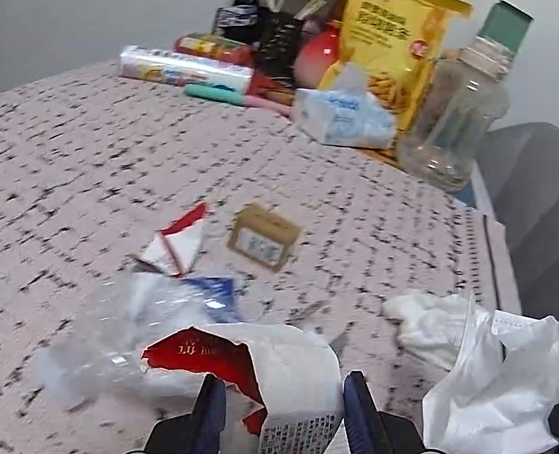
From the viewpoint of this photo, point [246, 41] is 35.3 in away.
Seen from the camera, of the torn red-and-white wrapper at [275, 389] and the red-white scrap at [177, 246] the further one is the red-white scrap.
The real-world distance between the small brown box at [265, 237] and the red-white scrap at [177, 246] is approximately 2.6 in.
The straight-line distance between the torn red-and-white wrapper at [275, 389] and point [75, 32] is 57.7 in.
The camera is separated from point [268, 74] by 32.0 in.
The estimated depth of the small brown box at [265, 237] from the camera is 12.1 in.
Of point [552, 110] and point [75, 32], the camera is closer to point [552, 110].
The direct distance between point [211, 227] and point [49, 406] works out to 7.8 in.
